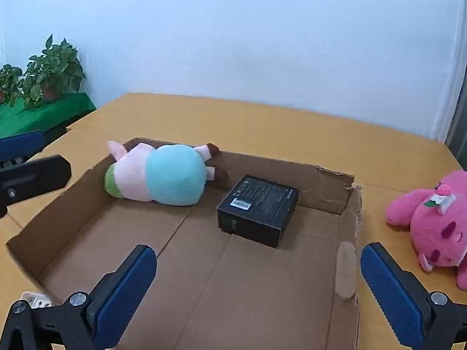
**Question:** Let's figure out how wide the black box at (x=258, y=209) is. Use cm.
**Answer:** 10.1

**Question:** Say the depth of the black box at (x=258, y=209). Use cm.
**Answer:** 35.4

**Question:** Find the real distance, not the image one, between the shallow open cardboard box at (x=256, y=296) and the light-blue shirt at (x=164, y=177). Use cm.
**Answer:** 22.1

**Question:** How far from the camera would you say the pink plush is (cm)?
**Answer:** 27.8

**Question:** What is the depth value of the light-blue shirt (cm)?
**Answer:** 36.5

